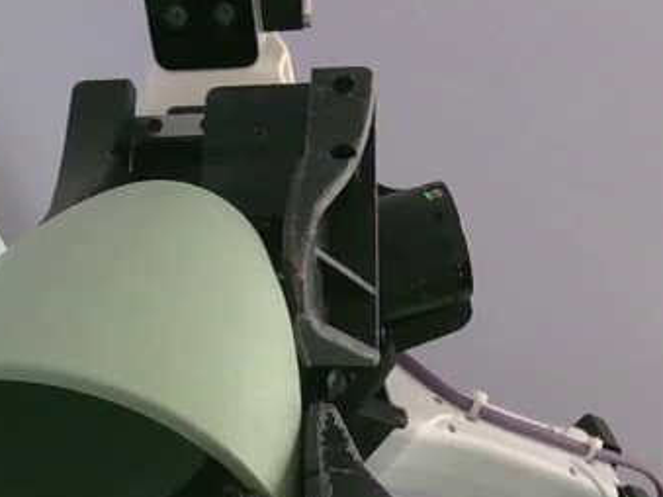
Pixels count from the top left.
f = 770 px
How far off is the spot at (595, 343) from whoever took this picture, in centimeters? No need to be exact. 84
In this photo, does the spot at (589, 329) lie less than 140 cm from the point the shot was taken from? yes
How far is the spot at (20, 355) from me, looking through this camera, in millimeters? 93
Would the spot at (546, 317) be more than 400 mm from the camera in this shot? yes
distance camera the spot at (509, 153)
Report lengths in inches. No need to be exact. 32
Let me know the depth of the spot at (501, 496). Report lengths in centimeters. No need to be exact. 45
